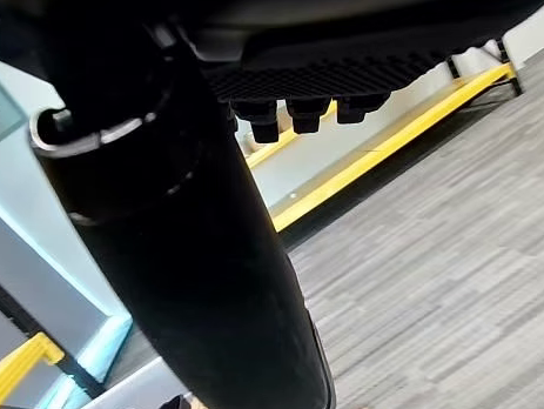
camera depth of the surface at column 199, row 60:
2.1 inches
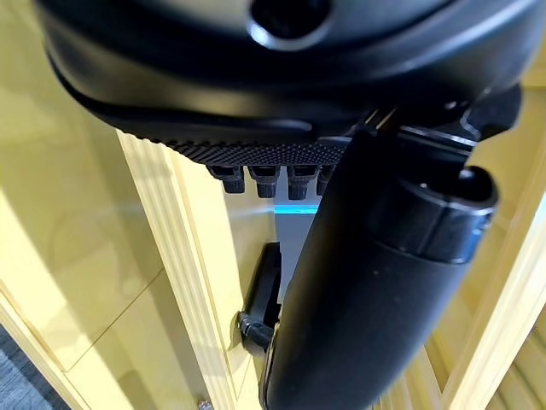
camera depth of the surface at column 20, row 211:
18.5 inches
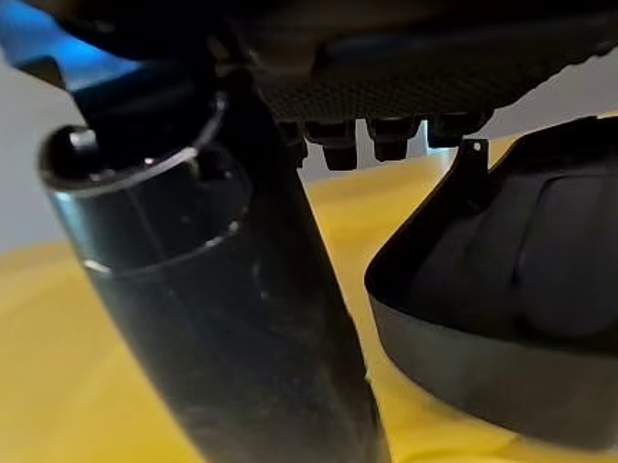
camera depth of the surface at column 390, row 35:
2.1 inches
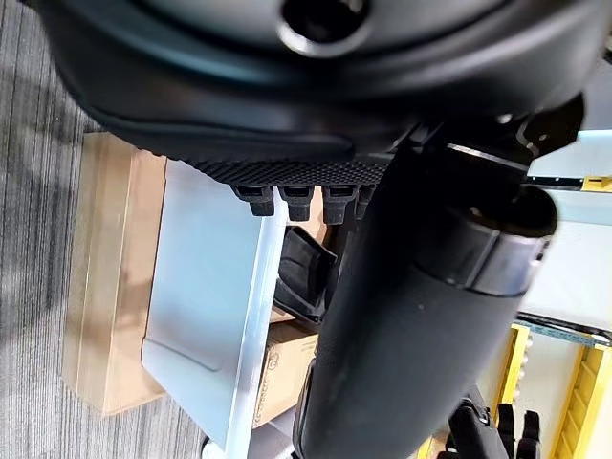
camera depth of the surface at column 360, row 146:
2.3 inches
